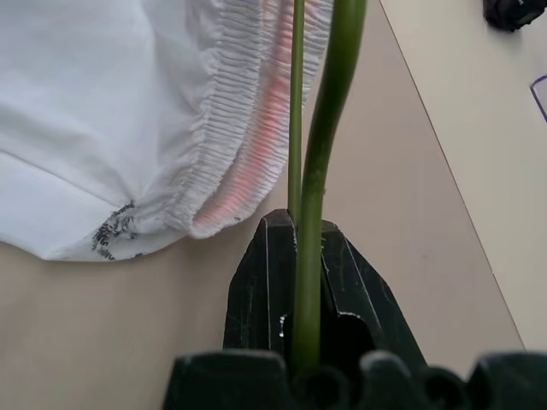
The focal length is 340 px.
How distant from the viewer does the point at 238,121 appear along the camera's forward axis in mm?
122

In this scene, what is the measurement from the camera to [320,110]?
0.187ft

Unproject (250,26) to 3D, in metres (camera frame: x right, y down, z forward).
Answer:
(-0.006, -0.058, 0.111)

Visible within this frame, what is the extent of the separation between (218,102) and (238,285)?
3.07 inches

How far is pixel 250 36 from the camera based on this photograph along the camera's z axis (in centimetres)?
11.3

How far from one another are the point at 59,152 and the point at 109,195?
2.7cm

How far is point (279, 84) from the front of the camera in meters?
0.12

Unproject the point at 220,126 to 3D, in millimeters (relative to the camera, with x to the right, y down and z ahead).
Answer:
(-18, -28, 124)

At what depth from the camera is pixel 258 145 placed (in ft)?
0.41

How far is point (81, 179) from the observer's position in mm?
145

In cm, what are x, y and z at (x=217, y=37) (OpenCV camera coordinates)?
(-1.8, -5.7, 11.6)

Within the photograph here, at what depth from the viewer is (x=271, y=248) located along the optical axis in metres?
0.07

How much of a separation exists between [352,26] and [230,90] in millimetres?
73

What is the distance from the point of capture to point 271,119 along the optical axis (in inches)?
4.88

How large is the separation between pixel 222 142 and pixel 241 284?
72mm

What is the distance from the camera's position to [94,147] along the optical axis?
14.6 cm
